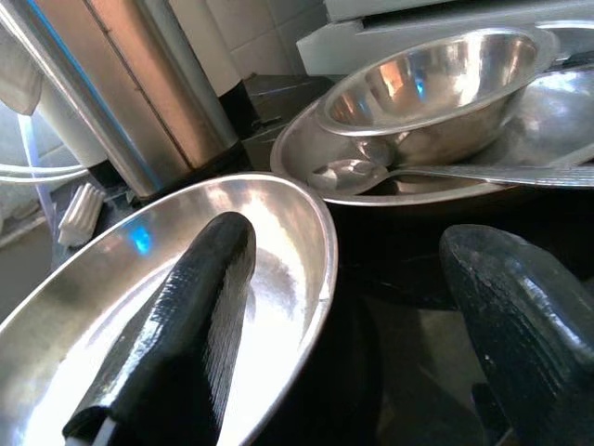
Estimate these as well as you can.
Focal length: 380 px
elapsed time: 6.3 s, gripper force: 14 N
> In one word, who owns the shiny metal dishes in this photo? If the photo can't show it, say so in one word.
Unknown
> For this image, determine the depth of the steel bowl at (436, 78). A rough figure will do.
22 centimetres.
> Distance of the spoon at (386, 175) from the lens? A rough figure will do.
19 centimetres.
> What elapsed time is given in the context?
The elapsed time given is 6.3 s.
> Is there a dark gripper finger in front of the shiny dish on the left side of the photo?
Yes, there is.
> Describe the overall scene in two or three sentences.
Several shiny metal dishes rest on a dark, glossy surface, with a spoon lying in one of them beside a smaller bowl. A tall metallic cylinder-like object stands at the upper left, in front of a pale tiled wall. Two dark gripper fingers reach into the view from the bottom.
